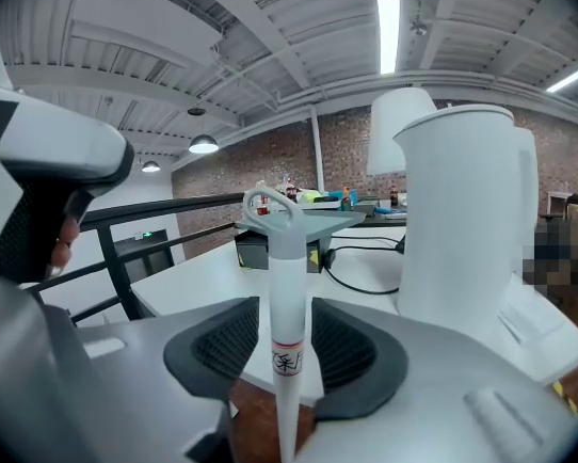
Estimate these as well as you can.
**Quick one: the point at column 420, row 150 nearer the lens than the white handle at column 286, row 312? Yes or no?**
no

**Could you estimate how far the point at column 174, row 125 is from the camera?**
275.5 cm

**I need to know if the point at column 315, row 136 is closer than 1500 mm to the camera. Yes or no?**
no

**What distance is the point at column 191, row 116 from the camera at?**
262.4 cm

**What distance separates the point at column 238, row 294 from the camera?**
27.3 cm

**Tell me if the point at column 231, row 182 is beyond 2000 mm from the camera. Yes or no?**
yes

